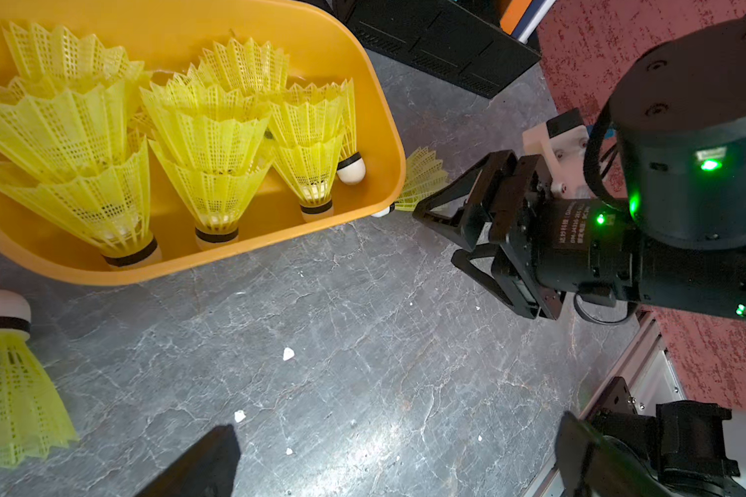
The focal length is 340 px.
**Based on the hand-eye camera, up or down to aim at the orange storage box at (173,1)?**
Up.

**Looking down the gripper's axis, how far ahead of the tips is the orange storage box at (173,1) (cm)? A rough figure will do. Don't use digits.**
Nineteen centimetres.

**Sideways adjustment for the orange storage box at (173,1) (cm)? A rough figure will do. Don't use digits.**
Fourteen centimetres left.

